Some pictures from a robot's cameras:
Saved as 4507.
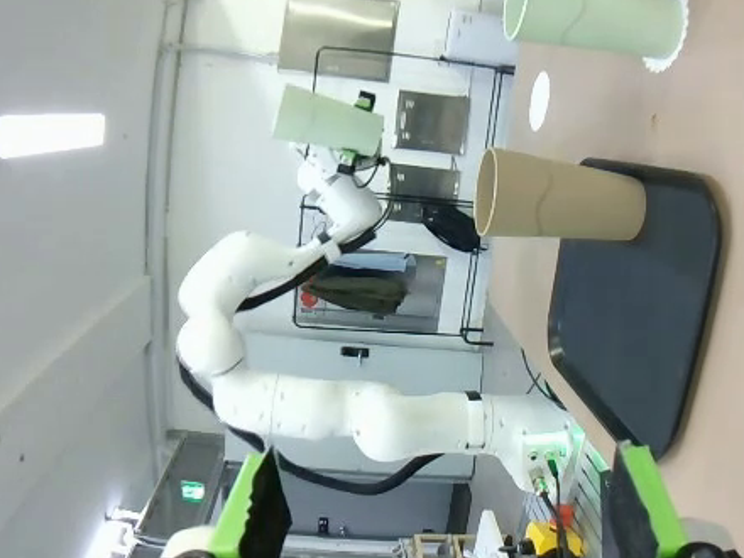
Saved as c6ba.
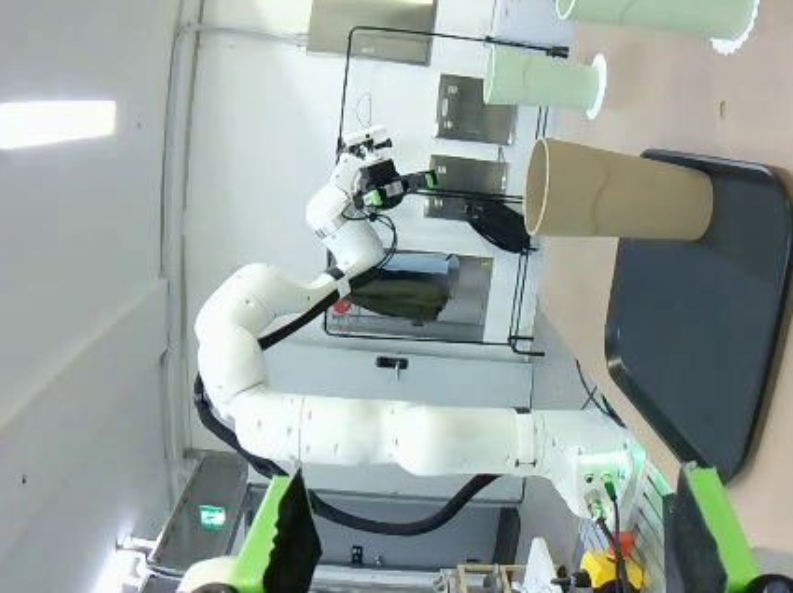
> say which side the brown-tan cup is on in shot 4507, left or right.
right
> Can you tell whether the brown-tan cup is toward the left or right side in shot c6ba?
right
